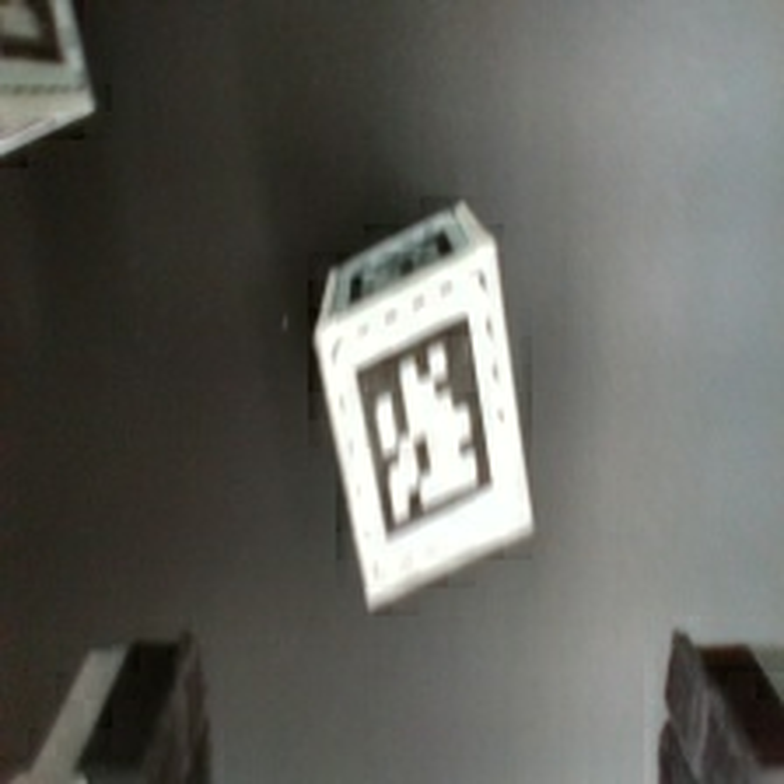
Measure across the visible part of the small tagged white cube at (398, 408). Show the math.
True size ≈ 3.2 cm
Edge pixels: (329, 418), (513, 393)
Size in the image = √((513 - 329)² + (418 - 393)²) = 186 px
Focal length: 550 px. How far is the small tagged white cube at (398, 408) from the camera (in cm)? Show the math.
Distance from the camera = focal length · true size / size in the image = 550 · 3.2 / 186 = 9.5 cm
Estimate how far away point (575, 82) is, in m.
0.12
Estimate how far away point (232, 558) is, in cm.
13.1
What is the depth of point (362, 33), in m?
0.11
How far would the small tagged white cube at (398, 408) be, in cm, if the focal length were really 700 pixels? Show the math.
Distance from the camera = focal length · true size / size in the image = 700 · 3.2 / 186 = 12.0 cm
